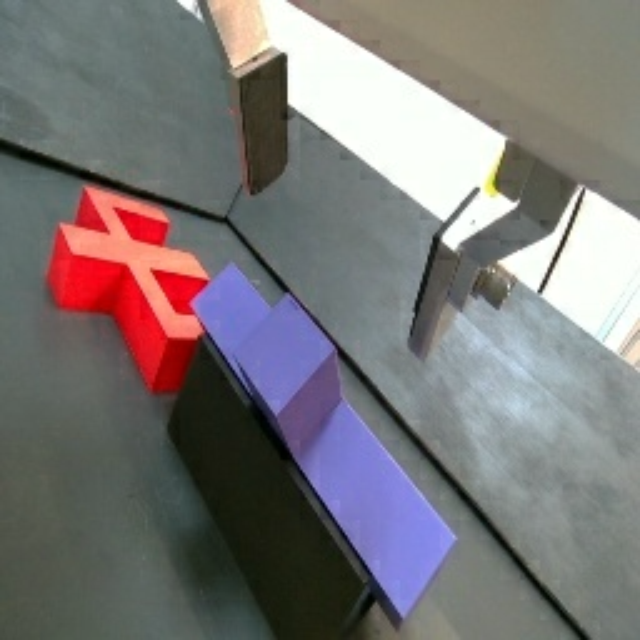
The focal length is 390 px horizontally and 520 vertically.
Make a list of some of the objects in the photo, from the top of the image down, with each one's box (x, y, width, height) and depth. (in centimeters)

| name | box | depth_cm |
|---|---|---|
| red plastic block | [48, 188, 162, 204] | 24.9 |
| purple plastic block | [192, 262, 78, 120] | 21.0 |
| purple plastic block | [235, 295, 107, 157] | 15.1 |
| purple plastic block | [295, 400, 160, 225] | 15.7 |

